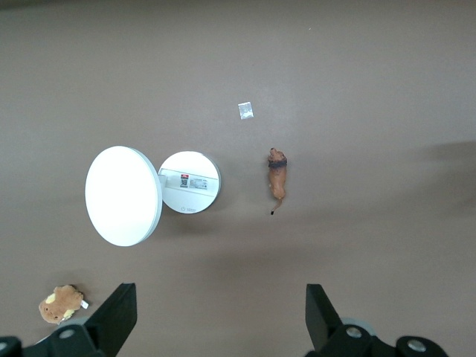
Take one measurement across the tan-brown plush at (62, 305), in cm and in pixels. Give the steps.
Physical size ≈ 6.0 cm
Opposite edges: (51, 294), (71, 315)
Size in the image = √((71 - 51)² + (315 - 294)²) = 29 px
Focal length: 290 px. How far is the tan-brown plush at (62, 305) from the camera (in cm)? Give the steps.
Distance from the camera = focal length × physical size / size in the image = 290 × 6.0 / 29 = 60.0 cm
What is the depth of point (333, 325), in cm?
11.3
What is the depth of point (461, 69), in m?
0.538
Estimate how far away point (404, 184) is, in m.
0.562
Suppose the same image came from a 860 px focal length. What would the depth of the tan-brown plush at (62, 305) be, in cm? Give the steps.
Distance from the camera = focal length × physical size / size in the image = 860 × 6.0 / 29 = 177.9 cm
